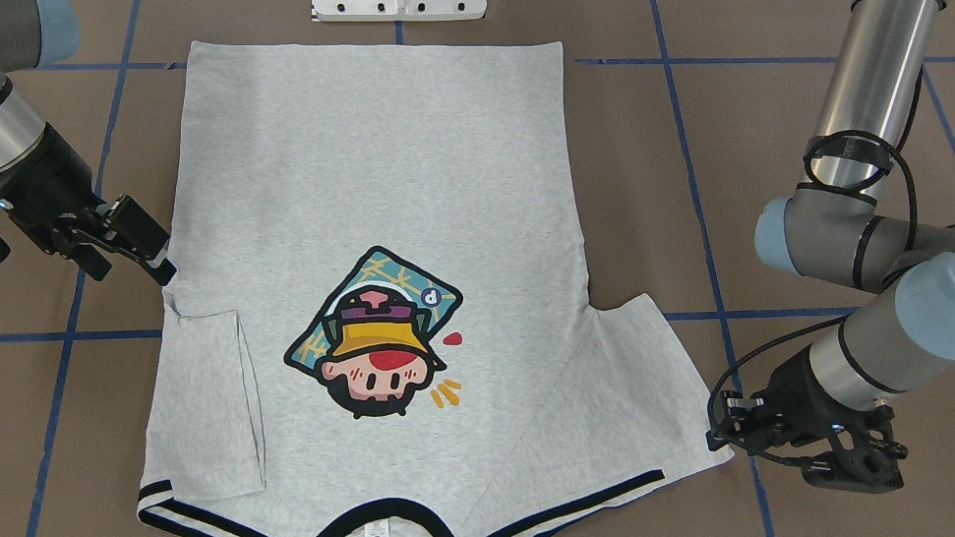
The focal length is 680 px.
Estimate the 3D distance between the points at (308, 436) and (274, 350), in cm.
11.0
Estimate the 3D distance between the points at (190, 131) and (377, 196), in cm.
27.5
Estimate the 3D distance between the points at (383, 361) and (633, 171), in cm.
42.8
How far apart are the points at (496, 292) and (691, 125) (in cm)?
39.2
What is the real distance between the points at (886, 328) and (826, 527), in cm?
33.3
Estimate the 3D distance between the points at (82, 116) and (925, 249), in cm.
100.2
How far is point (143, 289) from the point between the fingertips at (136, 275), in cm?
17.5
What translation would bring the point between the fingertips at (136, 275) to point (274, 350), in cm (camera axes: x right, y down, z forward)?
10.5, 9.7, 13.1
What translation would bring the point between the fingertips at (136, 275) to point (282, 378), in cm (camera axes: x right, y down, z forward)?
11.9, 12.6, 11.3
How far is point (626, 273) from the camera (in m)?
0.877
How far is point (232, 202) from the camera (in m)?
0.891
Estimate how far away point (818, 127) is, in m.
0.698
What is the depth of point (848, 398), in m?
0.593
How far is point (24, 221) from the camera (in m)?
0.573
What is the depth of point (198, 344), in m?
0.805
